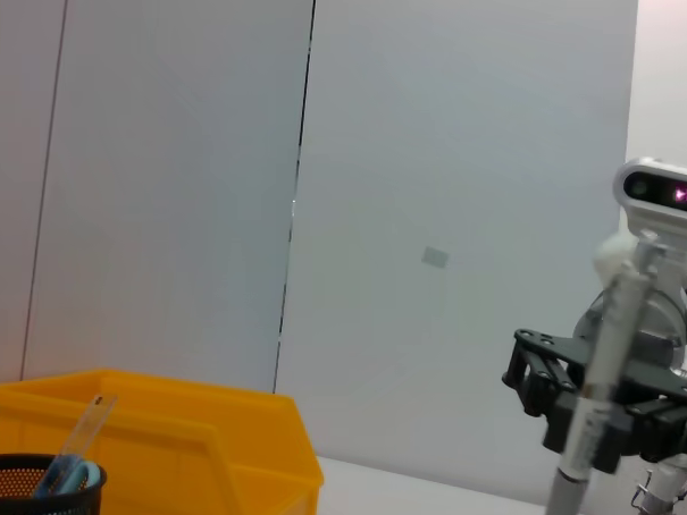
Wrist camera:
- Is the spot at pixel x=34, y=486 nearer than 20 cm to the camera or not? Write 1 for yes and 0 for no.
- 0
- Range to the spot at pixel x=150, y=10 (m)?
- 0.652 m.
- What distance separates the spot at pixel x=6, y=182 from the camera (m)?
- 0.520 m.
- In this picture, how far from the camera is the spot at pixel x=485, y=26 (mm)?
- 856 mm.
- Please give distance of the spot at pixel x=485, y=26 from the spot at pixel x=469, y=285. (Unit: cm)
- 31.9 cm.
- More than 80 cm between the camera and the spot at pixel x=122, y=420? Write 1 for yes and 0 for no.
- 0
